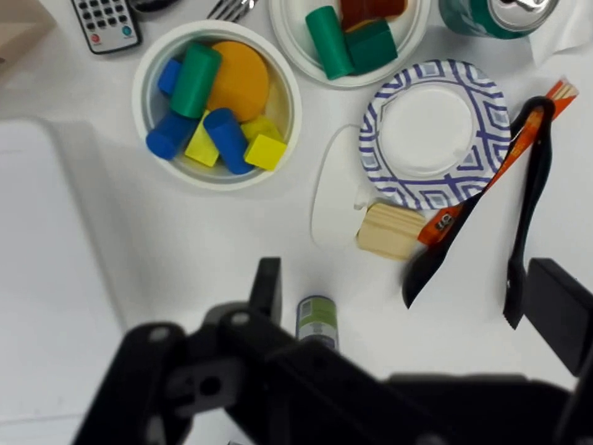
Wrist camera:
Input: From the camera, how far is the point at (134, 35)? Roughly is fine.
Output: ~17 inches
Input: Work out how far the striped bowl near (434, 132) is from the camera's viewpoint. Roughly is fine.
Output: ~19 inches
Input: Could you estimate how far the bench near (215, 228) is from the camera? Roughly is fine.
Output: ~21 inches
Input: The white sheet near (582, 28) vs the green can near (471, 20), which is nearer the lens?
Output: The green can
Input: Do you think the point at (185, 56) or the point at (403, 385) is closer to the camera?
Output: The point at (403, 385)
